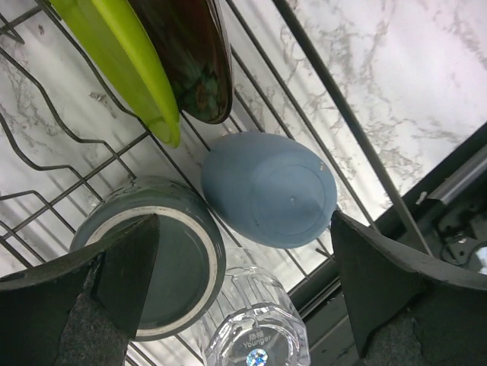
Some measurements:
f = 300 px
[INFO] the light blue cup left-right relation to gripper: right
